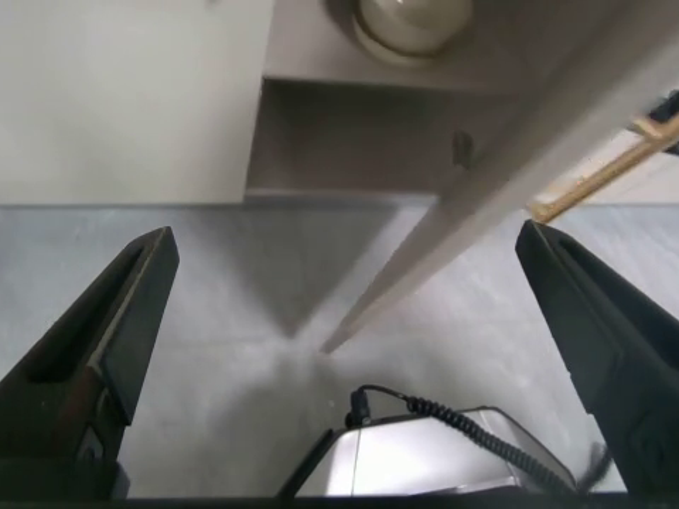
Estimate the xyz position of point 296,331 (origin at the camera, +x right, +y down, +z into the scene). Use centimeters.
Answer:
(-8.3, 14.5, 84.8)

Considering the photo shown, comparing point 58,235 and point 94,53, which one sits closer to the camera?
point 94,53

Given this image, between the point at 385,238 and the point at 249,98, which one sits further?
the point at 385,238

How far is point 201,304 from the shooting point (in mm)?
821

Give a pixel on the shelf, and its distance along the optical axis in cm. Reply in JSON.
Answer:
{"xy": [331, 51], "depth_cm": 58.6}

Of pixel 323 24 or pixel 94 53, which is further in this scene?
pixel 323 24

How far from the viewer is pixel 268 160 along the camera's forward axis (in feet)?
2.676

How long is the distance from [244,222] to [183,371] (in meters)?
0.309

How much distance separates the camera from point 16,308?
723 millimetres

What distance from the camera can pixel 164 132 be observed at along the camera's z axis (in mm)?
595

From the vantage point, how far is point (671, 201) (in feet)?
3.747

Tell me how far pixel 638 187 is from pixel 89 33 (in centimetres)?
105.9

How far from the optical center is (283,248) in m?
0.909

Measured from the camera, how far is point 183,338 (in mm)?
788

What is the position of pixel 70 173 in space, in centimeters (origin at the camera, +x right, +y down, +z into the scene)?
(-39.3, -11.8, 64.1)

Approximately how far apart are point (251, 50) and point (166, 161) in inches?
9.49

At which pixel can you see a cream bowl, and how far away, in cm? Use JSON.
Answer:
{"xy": [413, 21], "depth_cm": 56.3}

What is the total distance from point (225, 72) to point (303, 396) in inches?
21.41

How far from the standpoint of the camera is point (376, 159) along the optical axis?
884 millimetres
